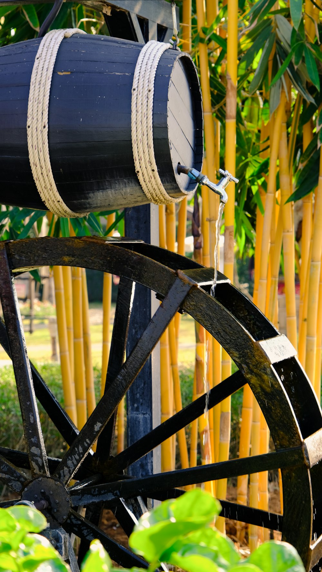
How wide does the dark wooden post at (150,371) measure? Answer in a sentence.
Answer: From the image, the width of the dark wooden post at (150,371) is estimated at 0.1 m.
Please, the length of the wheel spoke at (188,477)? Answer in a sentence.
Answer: The actual length of the wheel spoke at (188,477) is close to 0.7 m.
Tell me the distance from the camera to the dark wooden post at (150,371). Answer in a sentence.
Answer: Measured from the camera, the dark wooden post at (150,371) is 3.1 m away.
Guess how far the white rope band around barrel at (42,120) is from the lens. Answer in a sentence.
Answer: The white rope band around barrel at (42,120) sits 2.4 m from the camera.
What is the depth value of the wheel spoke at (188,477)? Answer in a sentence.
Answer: The z-distance from the camera to the wheel spoke at (188,477) is 2.6 m.
